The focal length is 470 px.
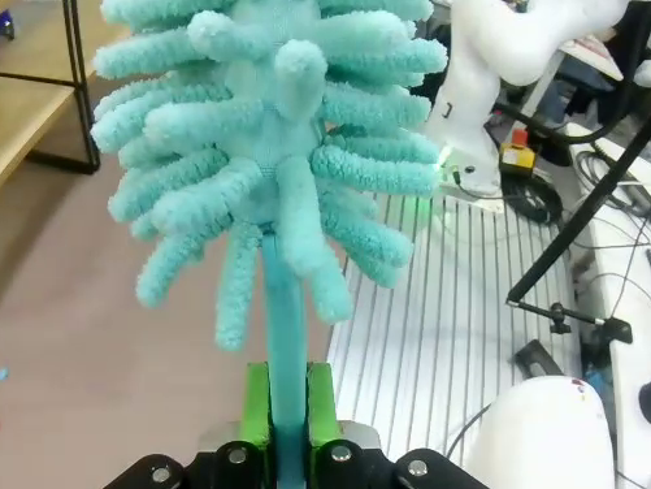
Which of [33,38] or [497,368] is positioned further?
[497,368]

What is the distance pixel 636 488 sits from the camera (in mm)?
554

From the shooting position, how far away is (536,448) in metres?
0.29

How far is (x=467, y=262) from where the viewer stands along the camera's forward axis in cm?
89.9

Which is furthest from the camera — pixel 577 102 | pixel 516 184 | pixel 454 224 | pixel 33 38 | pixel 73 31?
pixel 577 102

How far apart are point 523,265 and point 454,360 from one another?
0.981ft

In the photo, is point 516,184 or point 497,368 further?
point 516,184

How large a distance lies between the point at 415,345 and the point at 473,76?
52.3 centimetres

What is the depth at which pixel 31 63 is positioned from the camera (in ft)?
1.81

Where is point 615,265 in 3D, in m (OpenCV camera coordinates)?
(0.599, 0.035, 0.848)

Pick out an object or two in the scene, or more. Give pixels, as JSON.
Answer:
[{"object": "teal chenille duster", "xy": [282, 126]}]

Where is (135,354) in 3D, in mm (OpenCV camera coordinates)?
(-220, 126, 507)

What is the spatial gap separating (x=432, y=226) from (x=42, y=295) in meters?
0.71

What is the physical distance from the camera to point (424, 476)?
9.4 centimetres

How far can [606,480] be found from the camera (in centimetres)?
26.0

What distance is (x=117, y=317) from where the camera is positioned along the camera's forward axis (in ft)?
1.73

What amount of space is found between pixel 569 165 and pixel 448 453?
0.78m

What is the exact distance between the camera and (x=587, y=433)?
0.28 m
